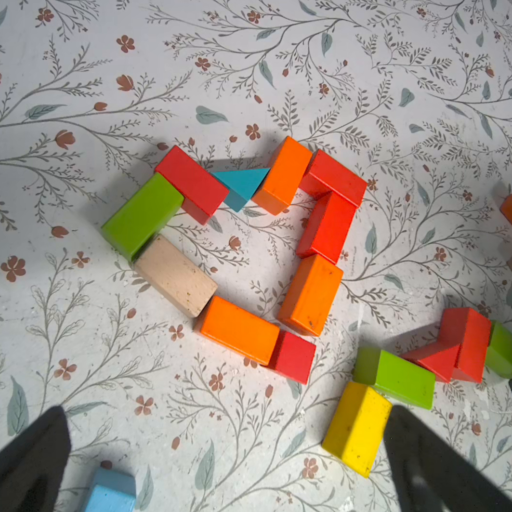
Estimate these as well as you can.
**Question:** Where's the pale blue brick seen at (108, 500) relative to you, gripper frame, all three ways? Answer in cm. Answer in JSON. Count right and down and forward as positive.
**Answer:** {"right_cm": -7.3, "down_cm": 14.1, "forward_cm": 4.9}

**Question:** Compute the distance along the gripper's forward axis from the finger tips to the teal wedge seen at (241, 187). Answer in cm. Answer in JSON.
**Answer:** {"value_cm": 20.3}

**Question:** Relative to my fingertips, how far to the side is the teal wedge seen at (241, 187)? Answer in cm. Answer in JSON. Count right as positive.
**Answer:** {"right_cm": 1.4}

